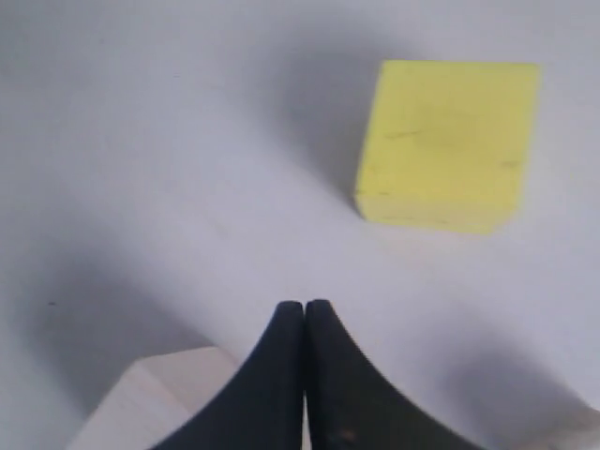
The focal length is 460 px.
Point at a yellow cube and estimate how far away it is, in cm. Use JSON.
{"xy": [444, 155], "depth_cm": 17.7}
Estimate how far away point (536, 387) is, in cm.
21.0
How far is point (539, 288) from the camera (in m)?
0.217
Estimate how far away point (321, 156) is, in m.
0.252
